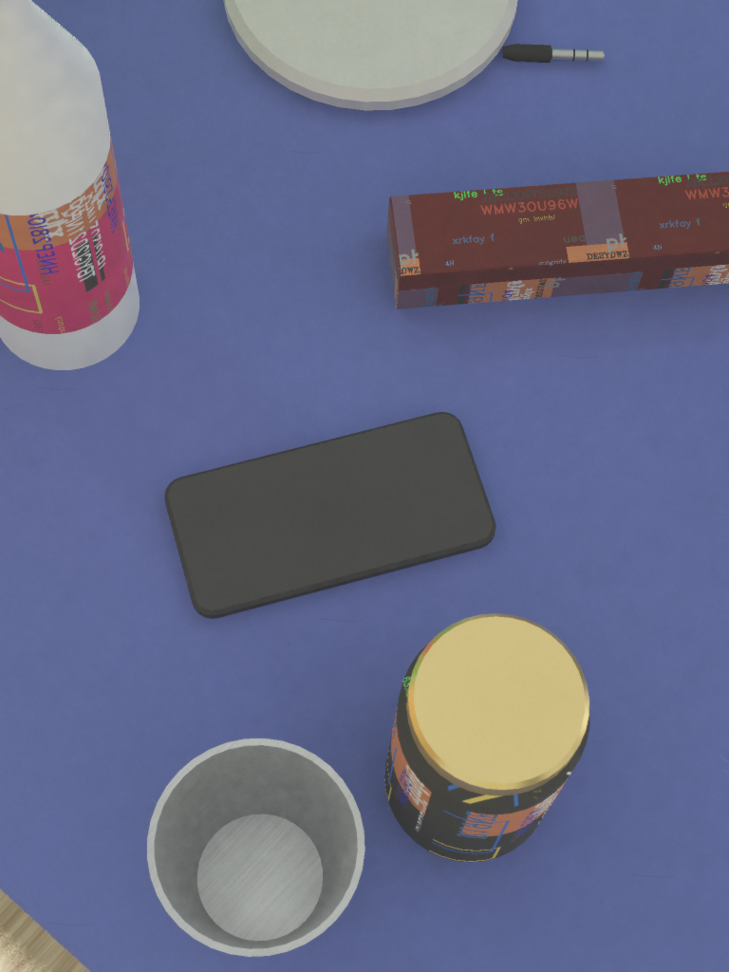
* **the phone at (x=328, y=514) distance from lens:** 0.85 m
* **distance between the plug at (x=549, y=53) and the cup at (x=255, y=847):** 0.46 m
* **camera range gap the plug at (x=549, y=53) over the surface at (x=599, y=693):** 0.13 m
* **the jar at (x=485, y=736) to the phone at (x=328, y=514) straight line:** 0.21 m
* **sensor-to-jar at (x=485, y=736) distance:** 0.67 m
